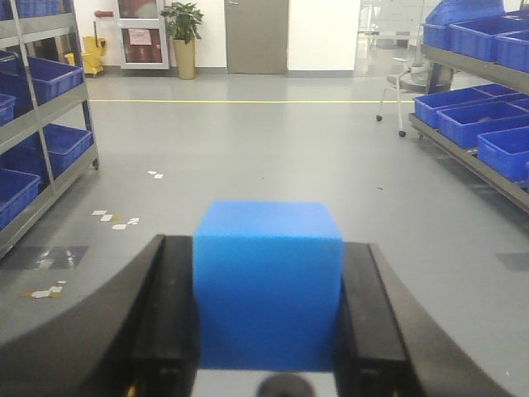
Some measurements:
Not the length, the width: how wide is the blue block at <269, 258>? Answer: 34 millimetres
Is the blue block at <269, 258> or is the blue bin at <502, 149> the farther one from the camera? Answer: the blue bin
